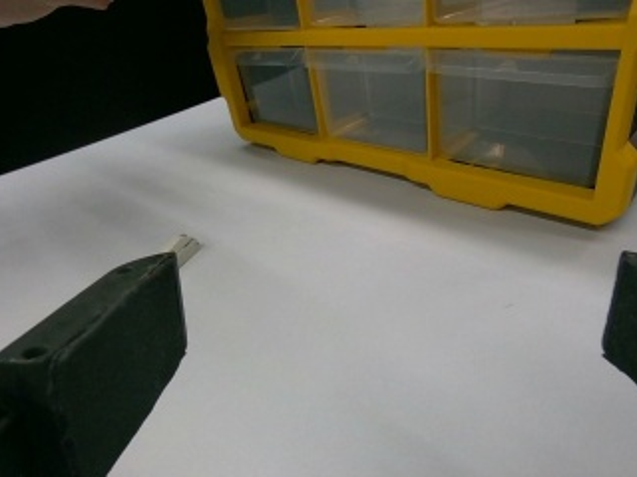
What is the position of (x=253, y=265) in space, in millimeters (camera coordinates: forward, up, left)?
(297, -18, 43)

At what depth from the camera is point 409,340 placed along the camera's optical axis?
214 millimetres

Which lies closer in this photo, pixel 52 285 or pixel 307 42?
pixel 52 285

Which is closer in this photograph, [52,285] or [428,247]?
[428,247]

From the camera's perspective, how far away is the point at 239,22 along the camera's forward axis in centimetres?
42.0

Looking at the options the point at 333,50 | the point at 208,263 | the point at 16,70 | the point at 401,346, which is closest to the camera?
the point at 401,346

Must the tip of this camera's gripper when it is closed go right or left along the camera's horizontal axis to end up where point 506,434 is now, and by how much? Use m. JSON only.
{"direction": "right", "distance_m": 0.056}

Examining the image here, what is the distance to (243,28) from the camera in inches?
16.39

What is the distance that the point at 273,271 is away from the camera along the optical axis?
287 mm

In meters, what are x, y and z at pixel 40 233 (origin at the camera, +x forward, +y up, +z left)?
(0.401, 0.004, 0.244)

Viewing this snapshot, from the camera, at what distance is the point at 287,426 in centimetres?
18.9

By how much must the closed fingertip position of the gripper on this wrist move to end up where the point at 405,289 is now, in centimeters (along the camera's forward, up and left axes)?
(13.7, -2.3, -3.2)

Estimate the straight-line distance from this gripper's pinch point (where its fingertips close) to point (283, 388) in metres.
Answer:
0.120

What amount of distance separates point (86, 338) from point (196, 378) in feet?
0.562

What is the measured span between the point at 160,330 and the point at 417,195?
27.9cm

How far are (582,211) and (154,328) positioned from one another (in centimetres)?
25.8

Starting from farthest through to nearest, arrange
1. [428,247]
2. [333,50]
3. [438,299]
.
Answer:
[333,50], [428,247], [438,299]

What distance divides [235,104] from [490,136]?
0.290m

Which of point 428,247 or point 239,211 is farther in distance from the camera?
point 239,211

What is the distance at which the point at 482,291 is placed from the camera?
0.233 m

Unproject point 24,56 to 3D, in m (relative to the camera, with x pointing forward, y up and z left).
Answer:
(0.913, 0.366, 0.586)

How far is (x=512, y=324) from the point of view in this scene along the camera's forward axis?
209mm

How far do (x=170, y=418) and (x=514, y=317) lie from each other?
0.174 meters

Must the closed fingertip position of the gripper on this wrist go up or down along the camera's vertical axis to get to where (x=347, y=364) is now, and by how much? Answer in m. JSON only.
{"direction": "down", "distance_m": 0.055}

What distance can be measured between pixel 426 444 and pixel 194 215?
0.275 meters

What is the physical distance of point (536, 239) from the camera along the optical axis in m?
0.261

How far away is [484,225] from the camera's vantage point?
0.285 metres
